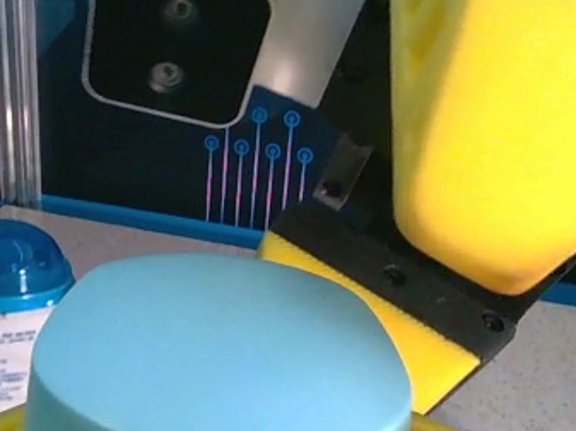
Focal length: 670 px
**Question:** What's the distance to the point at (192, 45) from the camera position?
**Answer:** 15.6 centimeters

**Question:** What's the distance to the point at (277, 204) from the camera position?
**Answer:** 77.2 centimeters

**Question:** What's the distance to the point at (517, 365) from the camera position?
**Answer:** 54.5 centimeters

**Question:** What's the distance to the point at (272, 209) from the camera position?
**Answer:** 77.4 centimeters

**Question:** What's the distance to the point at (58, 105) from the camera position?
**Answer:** 79.5 centimeters

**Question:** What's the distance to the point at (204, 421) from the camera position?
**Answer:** 5.4 centimeters

